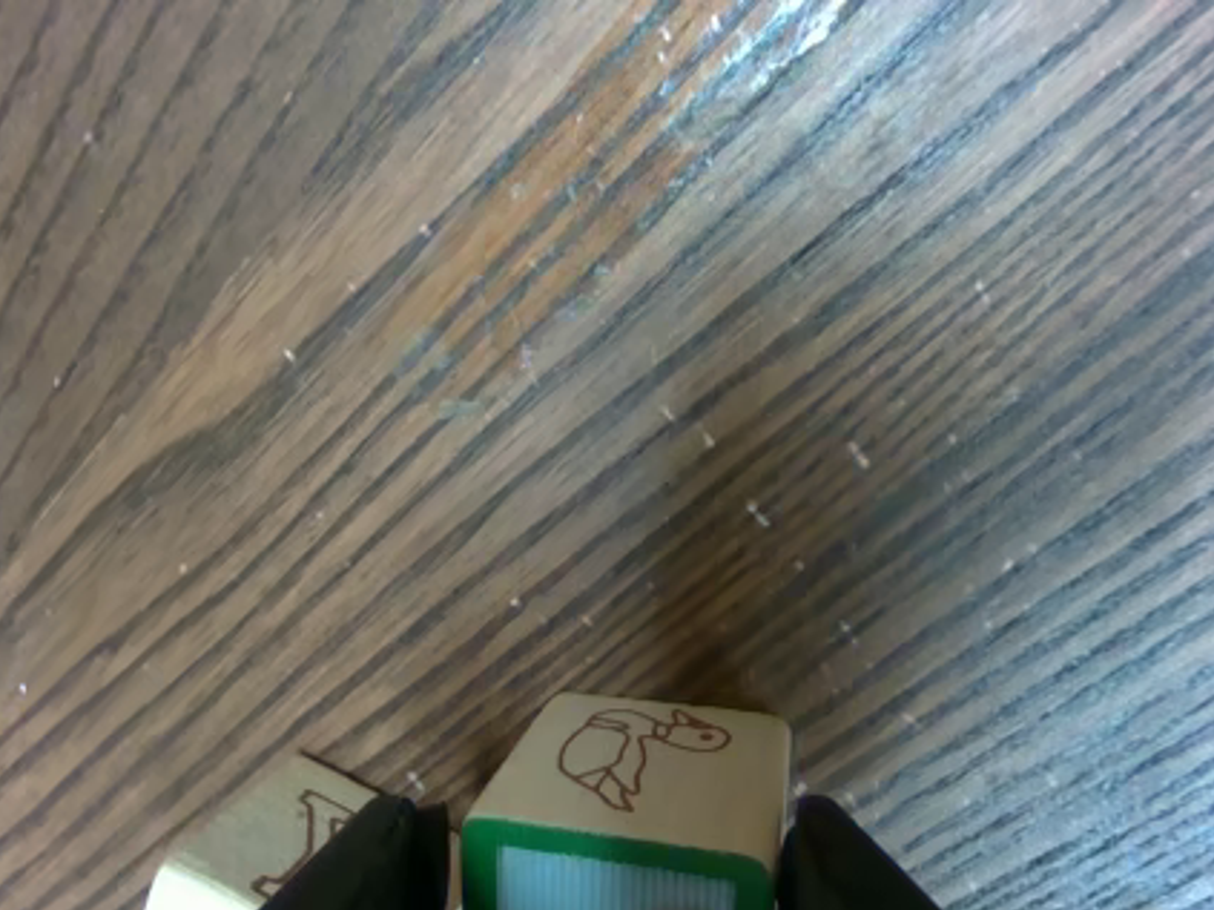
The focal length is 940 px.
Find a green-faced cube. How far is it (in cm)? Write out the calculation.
Position in the image: (629, 808)
Edges: (463, 861), (772, 866)
Span in pixels = sqrt((772 - 463)**2 + (866 - 861)**2) = 309 px
Physical span ~ 2.9 cm
Distance from the camera = focal length * physical span / span in pixels = 940 * 2.9 / 309 = 8.8 cm
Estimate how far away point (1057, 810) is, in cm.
10.5
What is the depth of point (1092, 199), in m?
0.09
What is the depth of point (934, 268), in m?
0.10
